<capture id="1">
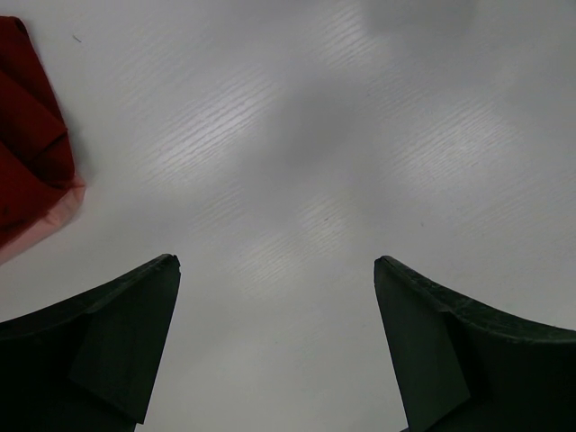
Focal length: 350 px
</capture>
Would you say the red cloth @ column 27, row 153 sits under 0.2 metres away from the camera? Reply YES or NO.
NO
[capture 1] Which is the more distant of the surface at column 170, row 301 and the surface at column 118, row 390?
the surface at column 170, row 301
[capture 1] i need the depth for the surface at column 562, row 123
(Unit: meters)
approximately 0.275 metres
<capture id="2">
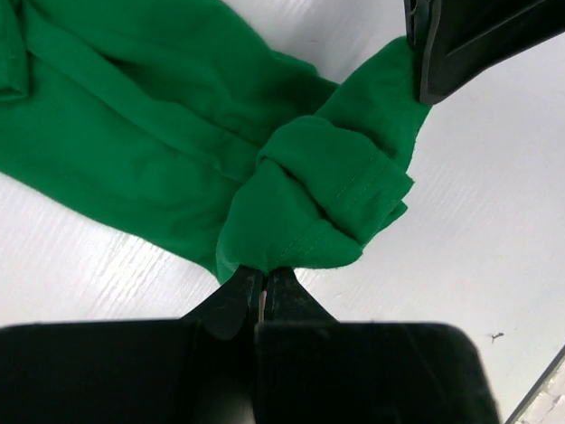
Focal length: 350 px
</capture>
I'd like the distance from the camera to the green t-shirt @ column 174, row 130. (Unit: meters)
approximately 0.224 metres
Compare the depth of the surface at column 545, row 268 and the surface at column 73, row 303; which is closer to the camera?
the surface at column 73, row 303
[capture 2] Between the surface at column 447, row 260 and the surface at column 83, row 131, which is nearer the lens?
the surface at column 83, row 131
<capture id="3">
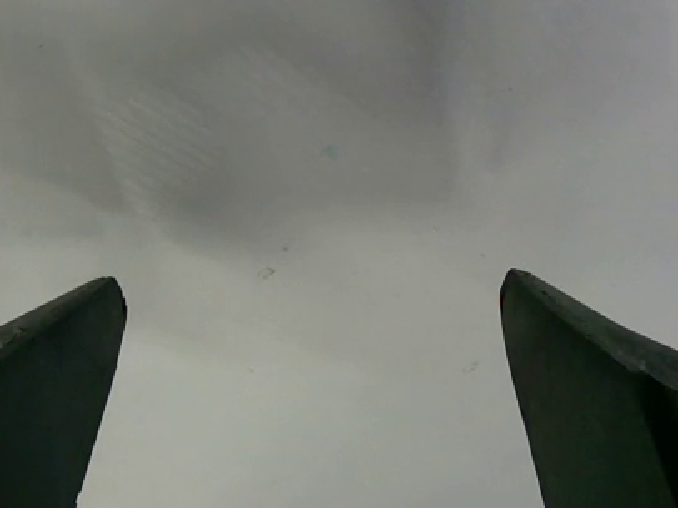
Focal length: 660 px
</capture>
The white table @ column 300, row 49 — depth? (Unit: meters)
approximately 0.132 metres
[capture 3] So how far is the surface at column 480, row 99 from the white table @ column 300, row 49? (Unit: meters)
approximately 0.044 metres
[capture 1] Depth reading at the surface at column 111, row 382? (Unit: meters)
approximately 0.093 metres
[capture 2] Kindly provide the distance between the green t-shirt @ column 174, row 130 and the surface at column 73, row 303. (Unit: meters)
approximately 0.143 metres
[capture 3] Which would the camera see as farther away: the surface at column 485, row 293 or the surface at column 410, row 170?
the surface at column 485, row 293
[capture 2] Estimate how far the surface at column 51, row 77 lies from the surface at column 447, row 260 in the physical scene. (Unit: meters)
approximately 0.311 metres
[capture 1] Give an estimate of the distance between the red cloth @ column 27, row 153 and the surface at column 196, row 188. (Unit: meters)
approximately 0.116 metres
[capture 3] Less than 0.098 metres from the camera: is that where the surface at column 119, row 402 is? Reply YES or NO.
NO
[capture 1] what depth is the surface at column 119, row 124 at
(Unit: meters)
approximately 0.266 metres
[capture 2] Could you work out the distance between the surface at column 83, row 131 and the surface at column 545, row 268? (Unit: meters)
approximately 0.385 metres
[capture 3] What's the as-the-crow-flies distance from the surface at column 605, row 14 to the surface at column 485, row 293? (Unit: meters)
approximately 0.094 metres
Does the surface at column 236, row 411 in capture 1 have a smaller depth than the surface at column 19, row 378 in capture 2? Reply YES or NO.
NO
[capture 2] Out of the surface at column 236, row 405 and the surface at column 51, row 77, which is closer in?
the surface at column 236, row 405
